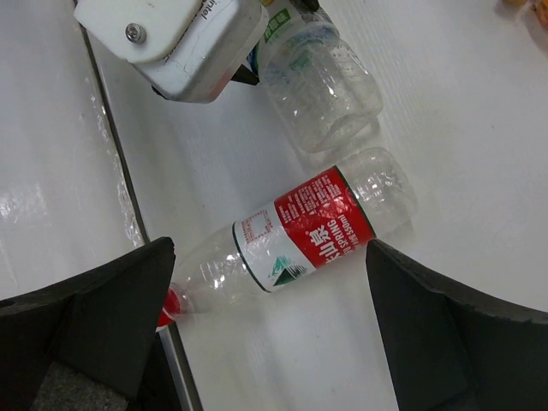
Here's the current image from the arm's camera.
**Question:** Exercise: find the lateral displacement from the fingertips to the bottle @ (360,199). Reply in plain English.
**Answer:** With respect to the gripper tips, the lateral displacement of the bottle @ (360,199) is 2.4 inches right.

